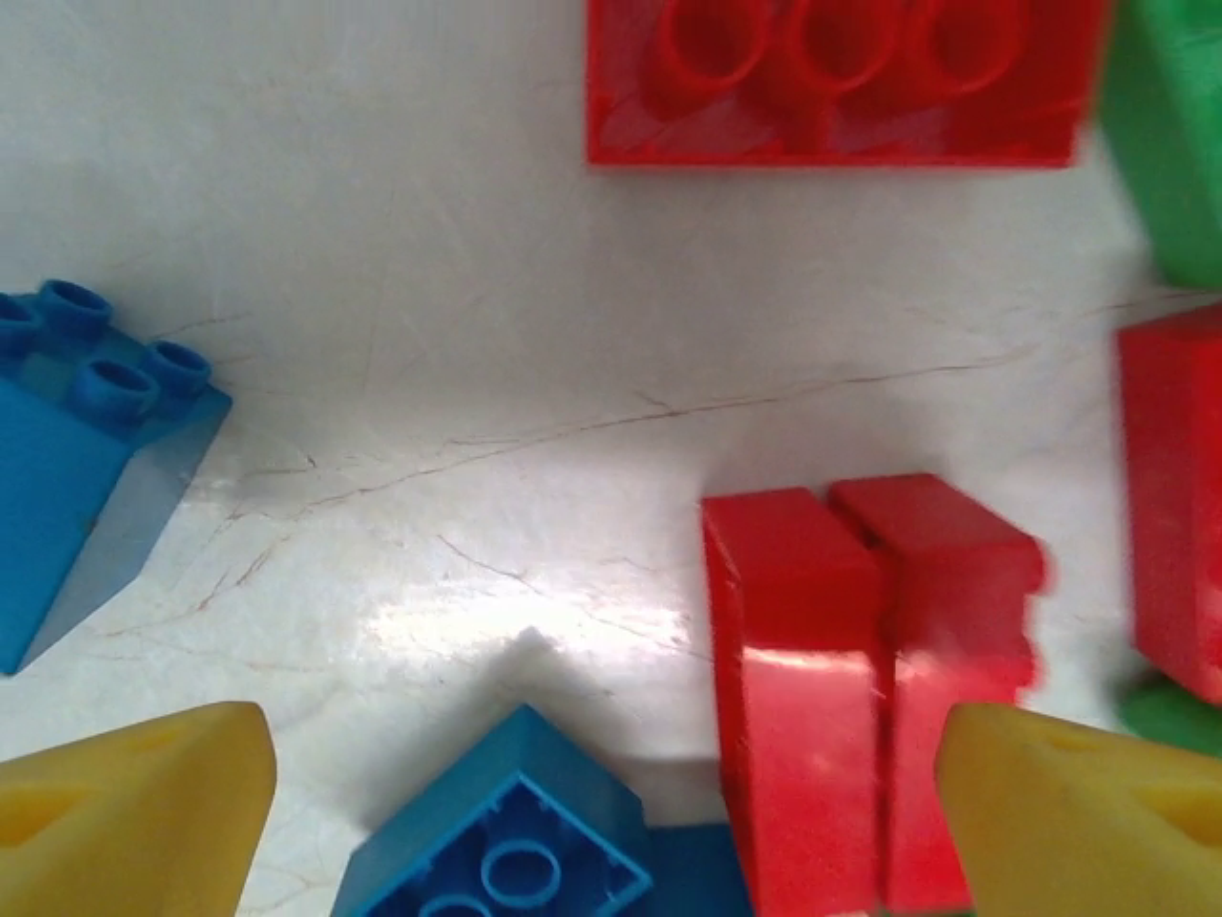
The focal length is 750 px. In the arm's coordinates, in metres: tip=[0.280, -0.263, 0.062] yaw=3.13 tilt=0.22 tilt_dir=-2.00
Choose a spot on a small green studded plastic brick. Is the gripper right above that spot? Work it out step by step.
Small green studded plastic brick: pixel (1165, 62)
Where the gripper would land: (582, 596)
Offset right in the picture ≈ 0.077 m
Offset up in the picture ≈ 0.083 m
Picture right, in the arm's axes = (cos(yaw), sin(yaw)) = (cos(3.13), sin(3.13)) = (-1.000, 0.012)
Picture up, in the arm's axes = (-sin(yaw), cos(yaw)) = (-0.012, -1.000)
Move = offset right · picture right + offset up · picture up = 0.077 · (-1.000, 0.012) + 0.083 · (-0.012, -1.000) = (-0.078, -0.082) m
Target = tip + move = (0.280, -0.263) + (-0.078, -0.082) = (0.202, -0.345) m
Length of the move = √((-0.078)² + (-0.082)²) = 0.113 m
Lined up (within 0.02 m)? 0.113 ≥ 0.02, so no
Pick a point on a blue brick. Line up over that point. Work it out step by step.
Blue brick: pixel (524, 830)
Where the gripper would land: (582, 596)
Offset right in the picture ≈ -0.011 m
Offset up in the picture ≈ -0.034 m
Picture right, in the arm's axes = (cos(yaw), sin(yaw)) = (cos(3.13), sin(3.13)) = (-1.000, 0.012)
Picture up, in the arm's axes = (-sin(yaw), cos(yaw)) = (-0.012, -1.000)
Move = offset right · picture right + offset up · picture up = -0.011 · (-1.000, 0.012) + (-0.034) · (-0.012, -1.000) = (0.011, 0.034) m
Target = tip + move = (0.280, -0.263) + (0.011, 0.034) = (0.291, -0.229) m
Length of the move = √(0.011² + 0.034²) = 0.036 m
Already lined up (within 0.02 m)? 0.036 ≥ 0.02, so no
